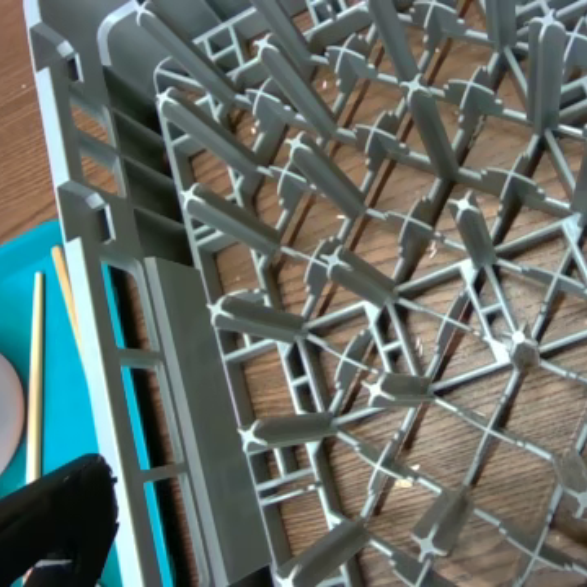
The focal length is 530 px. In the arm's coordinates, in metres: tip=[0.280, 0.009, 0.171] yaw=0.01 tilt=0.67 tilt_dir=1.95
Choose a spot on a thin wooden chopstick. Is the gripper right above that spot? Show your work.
Thin wooden chopstick: pixel (36, 392)
Spot straight below the gripper: (464, 426)
Error right in the picture ≈ -0.273 m
Error up in the picture ≈ 0.016 m
Picture right, in the arm's axes = (cos(yaw), sin(yaw)) = (cos(0.01), sin(0.01)) = (1.000, 0.010)
Picture up, in the arm's axes = (-sin(yaw), cos(yaw)) = (-0.010, 1.000)
Move = error right * picture right + error up * picture up = -0.273 * (1.000, 0.010) + 0.016 * (-0.010, 1.000) = (-0.273, 0.013) m
Target = tip + move = (0.280, 0.009) + (-0.273, 0.013) = (0.007, 0.022) m
Length of the move = sqrt((-0.273)^2 + 0.013^2) = 0.273 m
Lined up (within 0.02 m)? 0.273 >= 0.02, so no
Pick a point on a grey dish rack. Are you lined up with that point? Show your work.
Grey dish rack: pixel (157, 70)
Spot straight below the gripper: (464, 426)
Error right in the picture ≈ -0.190 m
Error up in the picture ≈ 0.222 m
Picture right, in the arm's axes = (cos(yaw), sin(yaw)) = (cos(0.01), sin(0.01)) = (1.000, 0.010)
Picture up, in the arm's axes = (-sin(yaw), cos(yaw)) = (-0.010, 1.000)
Move = error right * picture right + error up * picture up = -0.190 * (1.000, 0.010) + 0.222 * (-0.010, 1.000) = (-0.192, 0.220) m
Target = tip + move = (0.280, 0.009) + (-0.192, 0.220) = (0.088, 0.229) m
Length of the move = sqrt((-0.192)^2 + 0.220^2) = 0.292 m
Lined up (within 0.02 m)? 0.292 >= 0.02, so no
